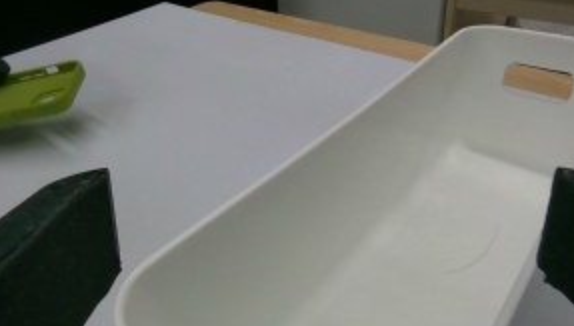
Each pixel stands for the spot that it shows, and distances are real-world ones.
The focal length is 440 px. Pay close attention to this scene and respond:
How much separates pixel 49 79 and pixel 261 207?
0.327 m

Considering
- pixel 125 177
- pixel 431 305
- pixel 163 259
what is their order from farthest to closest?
pixel 125 177, pixel 431 305, pixel 163 259

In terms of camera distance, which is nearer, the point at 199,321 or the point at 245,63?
the point at 199,321

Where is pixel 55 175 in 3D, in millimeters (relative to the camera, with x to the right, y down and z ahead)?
(-187, 10, 350)

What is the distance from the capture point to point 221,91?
446mm

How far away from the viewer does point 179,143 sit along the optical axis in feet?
1.223

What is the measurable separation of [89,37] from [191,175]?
41.0 centimetres

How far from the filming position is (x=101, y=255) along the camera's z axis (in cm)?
8.5

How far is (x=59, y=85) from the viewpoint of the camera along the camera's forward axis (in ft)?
1.274

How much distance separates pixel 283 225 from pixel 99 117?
30.5 cm

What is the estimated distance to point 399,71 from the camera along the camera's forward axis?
1.475 feet

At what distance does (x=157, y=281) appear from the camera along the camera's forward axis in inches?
5.71

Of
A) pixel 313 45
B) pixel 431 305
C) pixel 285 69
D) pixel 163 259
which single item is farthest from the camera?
pixel 313 45

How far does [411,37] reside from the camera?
1601 mm

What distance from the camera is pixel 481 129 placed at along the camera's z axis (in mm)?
309

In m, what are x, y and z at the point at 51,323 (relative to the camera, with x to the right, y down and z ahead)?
(-0.038, 0.026, 0.070)

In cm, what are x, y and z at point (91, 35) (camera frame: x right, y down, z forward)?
(-29.0, -19.0, 63.7)

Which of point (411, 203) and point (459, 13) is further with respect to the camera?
point (459, 13)

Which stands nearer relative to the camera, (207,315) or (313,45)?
(207,315)

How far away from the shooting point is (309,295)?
0.227 m

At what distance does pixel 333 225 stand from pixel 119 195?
0.178 meters

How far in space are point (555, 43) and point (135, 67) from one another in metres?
0.434

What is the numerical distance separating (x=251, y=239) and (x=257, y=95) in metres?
0.276
